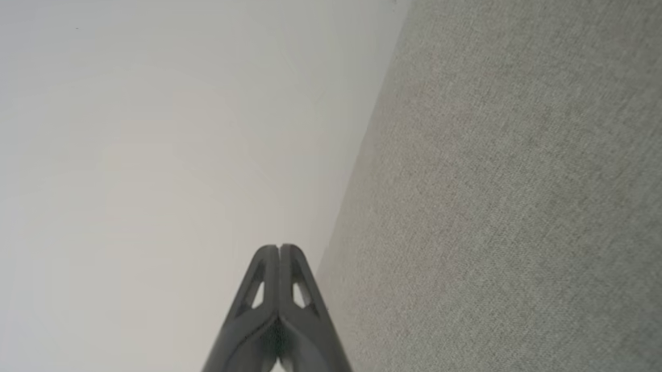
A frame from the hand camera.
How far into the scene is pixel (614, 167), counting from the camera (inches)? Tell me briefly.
Pixel (614, 167) has a depth from the camera of 5.9 in.

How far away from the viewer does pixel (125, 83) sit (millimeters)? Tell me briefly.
The camera is separated from pixel (125, 83) by 561 mm.

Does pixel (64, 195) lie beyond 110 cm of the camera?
no

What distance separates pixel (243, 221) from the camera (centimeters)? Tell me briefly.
In camera coordinates, pixel (243, 221) has a depth of 68.0 cm.

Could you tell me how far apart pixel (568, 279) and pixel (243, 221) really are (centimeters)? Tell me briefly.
Between pixel (568, 279) and pixel (243, 221), the distance is 57.7 cm.

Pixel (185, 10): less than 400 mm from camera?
no

